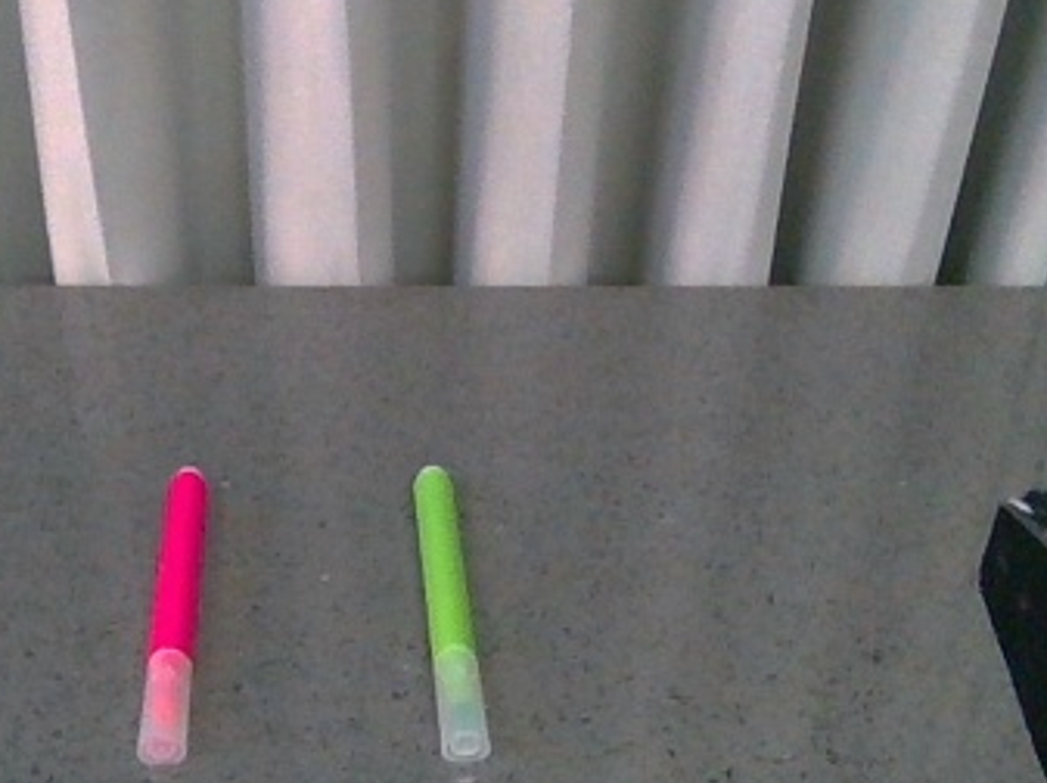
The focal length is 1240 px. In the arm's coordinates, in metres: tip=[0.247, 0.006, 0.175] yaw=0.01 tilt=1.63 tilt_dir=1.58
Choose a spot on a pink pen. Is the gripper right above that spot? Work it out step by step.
Pink pen: at (175, 601)
Where the gripper would land: below the image
Gap right in the image ≈ -0.079 m
Gap up in the image ≈ 0.262 m
Image right, in the arm's axes = (cos(yaw), sin(yaw)) = (cos(0.01), sin(0.01)) = (1.000, 0.010)
Image up, in the arm's axes = (-sin(yaw), cos(yaw)) = (-0.010, 1.000)
Move = gap right × image right + gap up × image up = -0.079 × (1.000, 0.010) + 0.262 × (-0.010, 1.000) = (-0.082, 0.261) m
Target = tip + move = (0.247, 0.006) + (-0.082, 0.261) = (0.165, 0.267) m
Length of the move = √((-0.082)² + 0.261²) = 0.274 m
Lined up (within 0.02 m)? 0.274 ≥ 0.02, so no
